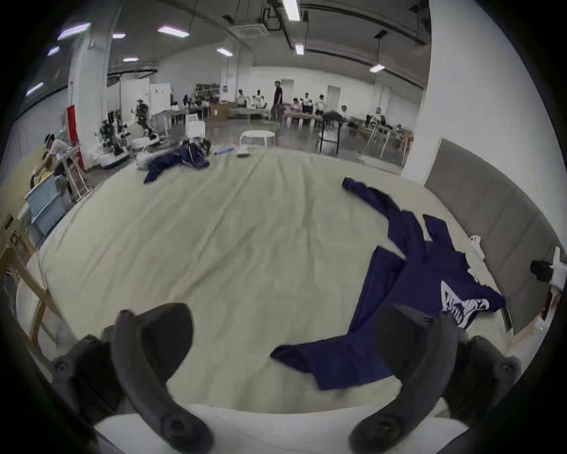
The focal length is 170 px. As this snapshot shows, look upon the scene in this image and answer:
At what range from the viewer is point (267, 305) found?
0.26m

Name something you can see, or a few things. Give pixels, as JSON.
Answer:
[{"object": "shirt", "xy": [410, 285]}]

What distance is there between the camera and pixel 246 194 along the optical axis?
0.49 metres

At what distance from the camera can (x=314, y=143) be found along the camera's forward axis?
3405 mm

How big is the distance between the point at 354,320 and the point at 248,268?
215mm

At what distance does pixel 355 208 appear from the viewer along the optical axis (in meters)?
0.50

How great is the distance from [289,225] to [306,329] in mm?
240

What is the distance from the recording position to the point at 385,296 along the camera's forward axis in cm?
27.2

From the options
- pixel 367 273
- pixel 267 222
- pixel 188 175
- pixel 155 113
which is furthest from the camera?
pixel 155 113

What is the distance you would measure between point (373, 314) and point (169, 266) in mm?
398

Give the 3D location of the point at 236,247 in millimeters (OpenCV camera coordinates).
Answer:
(-98, 42, 340)

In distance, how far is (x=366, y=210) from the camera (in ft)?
1.66

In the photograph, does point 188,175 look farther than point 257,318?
Yes

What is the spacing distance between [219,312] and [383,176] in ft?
3.27

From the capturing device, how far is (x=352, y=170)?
2.592 feet

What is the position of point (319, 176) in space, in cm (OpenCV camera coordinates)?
(14.6, -20.9, 65.7)

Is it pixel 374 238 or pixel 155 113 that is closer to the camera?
pixel 374 238

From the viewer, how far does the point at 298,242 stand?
0.37 meters
